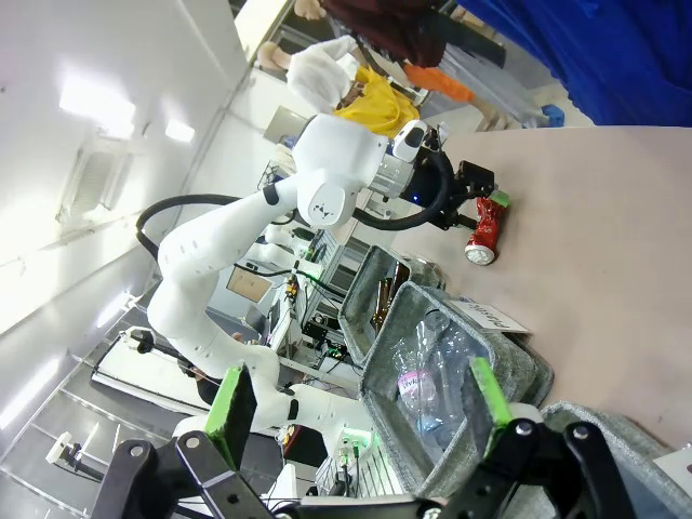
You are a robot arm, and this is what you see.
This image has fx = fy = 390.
> Depth reading at the spot at <593, 247>? Answer in a sentence.
The camera is 0.42 meters from the spot at <593, 247>.
> Would you say the spot at <36, 250> lies more than 1 meter from where the camera is? Answer yes or no.
yes
> Distance from camera to the spot at <82, 425>: does it exceed 1 meter? Answer yes or no.
yes
> Which of the spot at <497, 273> or the spot at <427, 66> is the shorter distance from the camera? Tell me briefly.
The spot at <497, 273>, by the look of it.
> Does the spot at <109, 304> fall at a range of less than 9 meters from the camera? Answer yes or no.
yes
